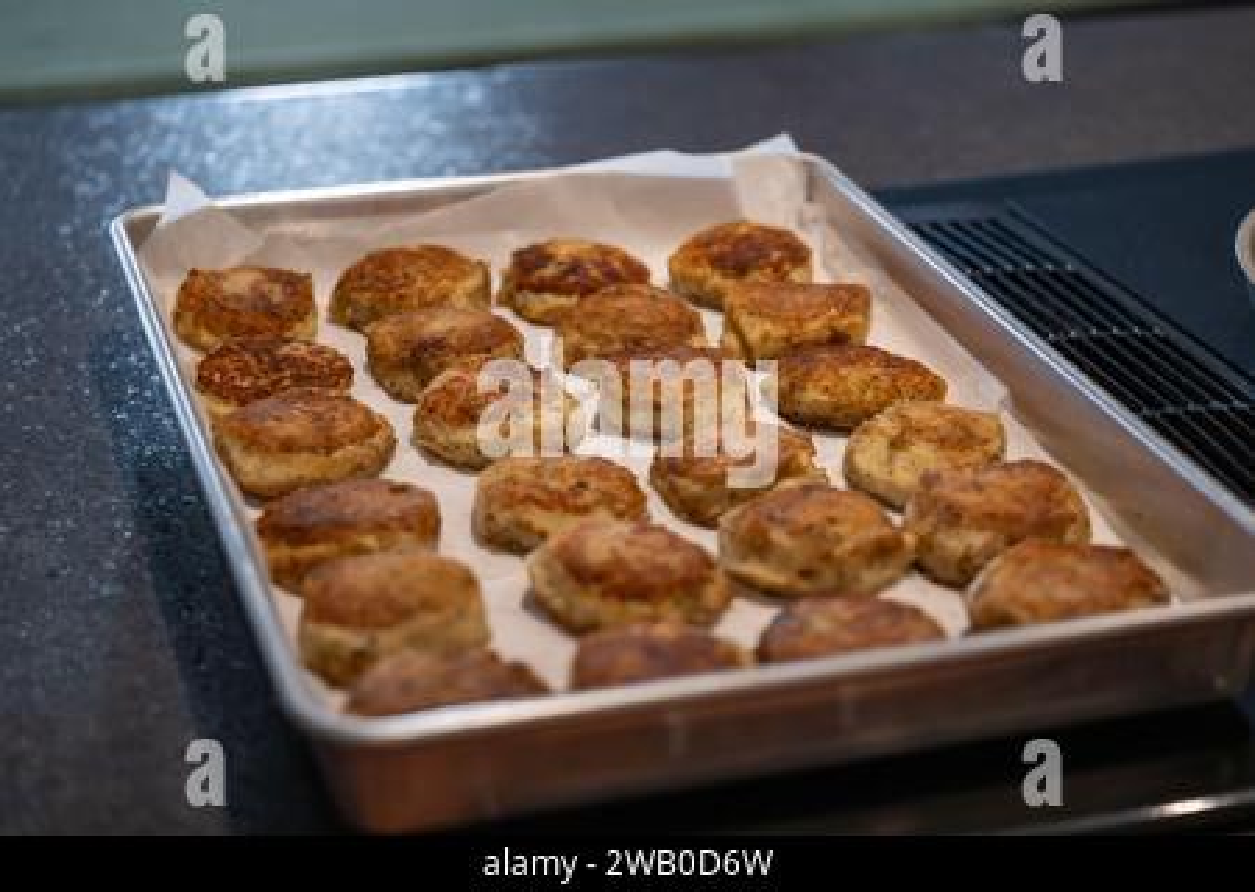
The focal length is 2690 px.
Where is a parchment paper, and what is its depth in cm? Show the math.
Pixel: (584, 213)
Opposite edges: (140, 255), (1111, 531)
Span in pixels = √((1111 − 140)² + (531 − 255)²) = 1009 px
Physical span ≈ 44.1 cm
Distance from the camera = focal length × physical span / span in pixels = 2690 × 44.1 / 1009 = 117.6 cm
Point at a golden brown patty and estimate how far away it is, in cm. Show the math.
Pixel: (626, 578)
Opposite edges: (528, 570), (726, 586)
Span in pixels = √((726 − 528)² + (586 − 570)²) = 199 px
Physical span ≈ 6.6 cm
Distance from the camera = focal length × physical span / span in pixels = 2690 × 6.6 / 199 = 89.2 cm
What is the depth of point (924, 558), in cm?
93.3
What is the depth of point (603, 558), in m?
0.894
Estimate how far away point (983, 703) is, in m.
0.835
